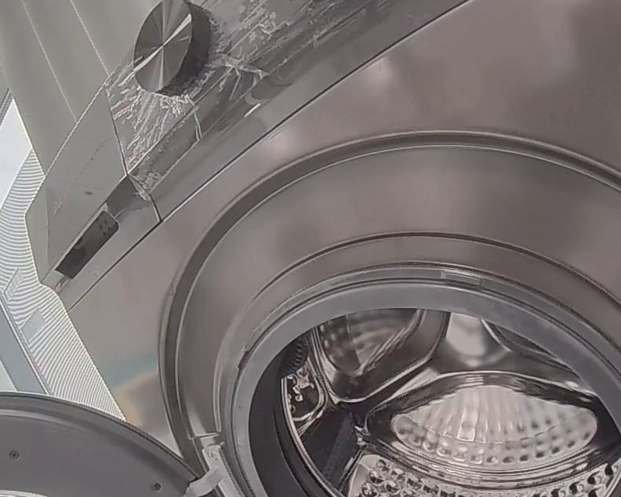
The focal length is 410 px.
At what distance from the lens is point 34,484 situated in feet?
0.844

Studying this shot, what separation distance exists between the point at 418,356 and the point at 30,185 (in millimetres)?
1948

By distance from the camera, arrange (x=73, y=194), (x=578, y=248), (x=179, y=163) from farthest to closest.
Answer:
(x=73, y=194)
(x=179, y=163)
(x=578, y=248)

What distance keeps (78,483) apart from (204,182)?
0.875ft

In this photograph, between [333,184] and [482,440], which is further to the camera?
[482,440]

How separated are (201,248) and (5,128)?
208.4cm

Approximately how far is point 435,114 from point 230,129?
0.112 metres

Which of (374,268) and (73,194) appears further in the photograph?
(73,194)

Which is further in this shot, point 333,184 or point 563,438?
point 563,438

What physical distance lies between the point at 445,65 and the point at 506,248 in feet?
0.293

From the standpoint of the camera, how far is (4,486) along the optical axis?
0.813ft

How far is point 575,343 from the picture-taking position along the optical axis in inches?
6.87

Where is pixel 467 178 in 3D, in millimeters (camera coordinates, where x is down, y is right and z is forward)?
(-35, 74, 190)

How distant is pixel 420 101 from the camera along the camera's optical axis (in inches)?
7.28

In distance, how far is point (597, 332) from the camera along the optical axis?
0.171 m

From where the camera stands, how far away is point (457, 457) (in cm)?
51.3

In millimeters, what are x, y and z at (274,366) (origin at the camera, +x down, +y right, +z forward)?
(88, -27, 297)

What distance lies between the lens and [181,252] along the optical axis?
0.909 ft

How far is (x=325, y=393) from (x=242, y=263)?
1.353ft

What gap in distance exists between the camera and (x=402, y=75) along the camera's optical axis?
18.5cm

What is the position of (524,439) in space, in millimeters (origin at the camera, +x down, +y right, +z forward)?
(242, 292, 470)

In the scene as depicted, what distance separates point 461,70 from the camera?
0.173 metres

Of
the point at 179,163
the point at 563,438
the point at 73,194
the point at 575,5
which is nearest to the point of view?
the point at 575,5
